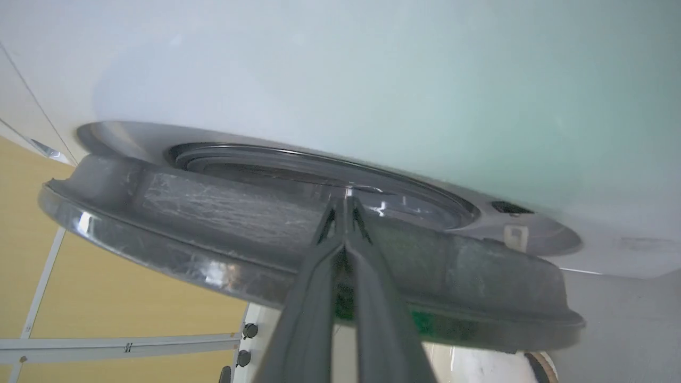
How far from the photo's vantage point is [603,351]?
43.4cm

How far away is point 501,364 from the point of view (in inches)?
17.17

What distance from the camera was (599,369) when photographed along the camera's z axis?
0.429 meters
